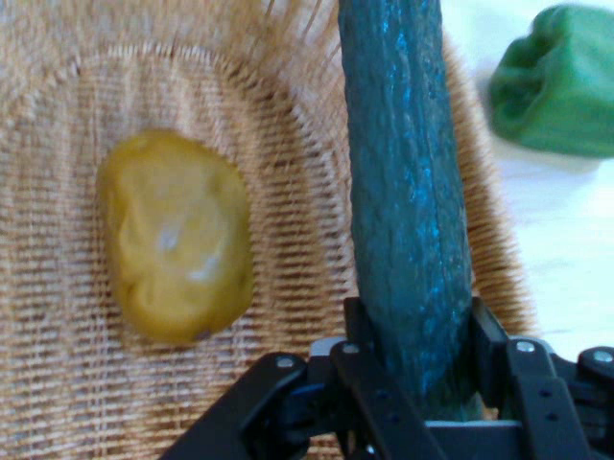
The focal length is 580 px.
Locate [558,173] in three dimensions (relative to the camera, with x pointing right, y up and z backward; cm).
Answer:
(14.8, 3.3, -34.6)

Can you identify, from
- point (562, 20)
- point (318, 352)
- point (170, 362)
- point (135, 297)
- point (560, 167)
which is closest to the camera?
point (318, 352)

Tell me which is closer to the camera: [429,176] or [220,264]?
[429,176]

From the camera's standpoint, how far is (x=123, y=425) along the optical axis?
24.8 centimetres

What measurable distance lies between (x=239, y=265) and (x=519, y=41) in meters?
0.21

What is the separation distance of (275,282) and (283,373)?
0.506 ft

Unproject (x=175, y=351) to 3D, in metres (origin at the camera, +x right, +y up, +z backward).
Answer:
(-0.060, -0.055, -0.263)

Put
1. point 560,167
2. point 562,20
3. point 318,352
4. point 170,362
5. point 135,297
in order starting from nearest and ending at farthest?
1. point 318,352
2. point 135,297
3. point 170,362
4. point 562,20
5. point 560,167

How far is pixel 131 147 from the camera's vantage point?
0.799 feet

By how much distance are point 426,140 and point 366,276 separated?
0.04 m

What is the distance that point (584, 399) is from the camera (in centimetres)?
13.2

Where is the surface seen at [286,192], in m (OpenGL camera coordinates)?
(-0.011, 0.019, -0.301)

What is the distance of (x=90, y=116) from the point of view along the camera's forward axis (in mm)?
297

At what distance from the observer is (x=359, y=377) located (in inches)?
4.74

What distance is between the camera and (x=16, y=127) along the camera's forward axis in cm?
28.5

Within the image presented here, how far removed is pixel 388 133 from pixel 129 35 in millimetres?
204

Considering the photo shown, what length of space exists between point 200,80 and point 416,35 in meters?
0.18

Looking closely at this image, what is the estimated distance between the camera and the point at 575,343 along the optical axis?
312 millimetres

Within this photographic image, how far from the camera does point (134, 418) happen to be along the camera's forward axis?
0.819 ft

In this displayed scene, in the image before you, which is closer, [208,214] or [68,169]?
[208,214]

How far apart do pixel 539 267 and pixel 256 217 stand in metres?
0.16

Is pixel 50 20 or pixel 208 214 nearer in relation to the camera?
pixel 208 214

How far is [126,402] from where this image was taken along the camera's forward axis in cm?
25.2
